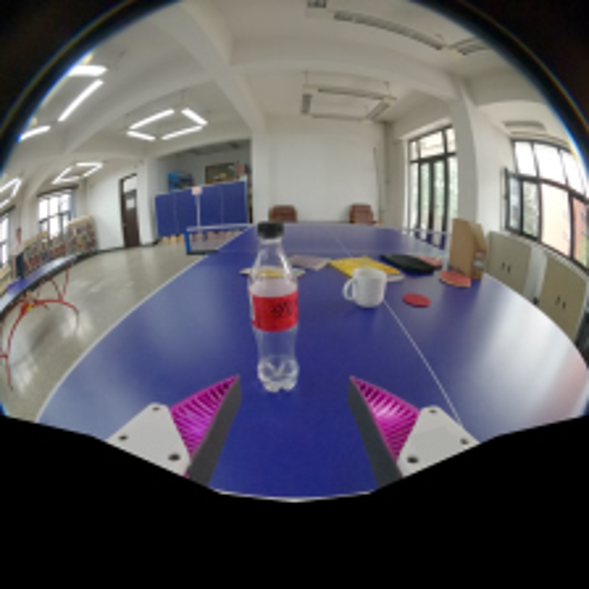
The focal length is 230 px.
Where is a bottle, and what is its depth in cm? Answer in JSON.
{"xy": [272, 285], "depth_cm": 26.7}
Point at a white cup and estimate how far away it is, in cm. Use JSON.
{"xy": [366, 285], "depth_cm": 55.6}
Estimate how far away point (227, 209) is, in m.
5.963
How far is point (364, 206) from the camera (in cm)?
595.7
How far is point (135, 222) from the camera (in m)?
6.581
